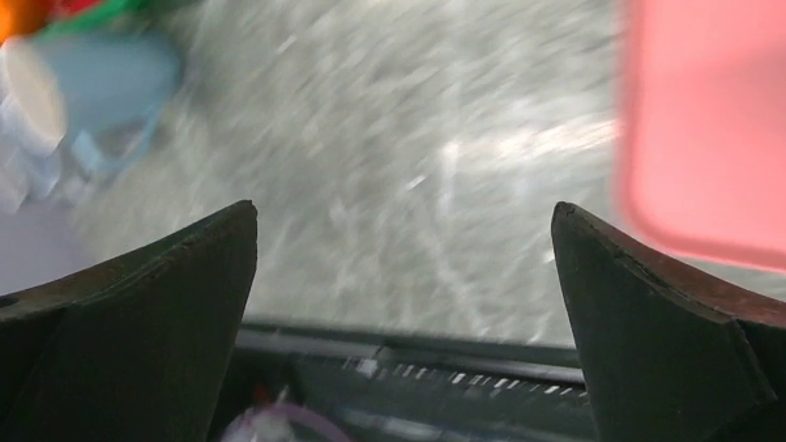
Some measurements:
Tell me the sideways distance I'd have to cover to line up with the pink tray at 723,177. [m] No need to be exact. Count right as positive.
+0.16
Along the approach direction, how far must the gripper still advance to reach the pink tray at 723,177, in m? No need to be exact.
0.08
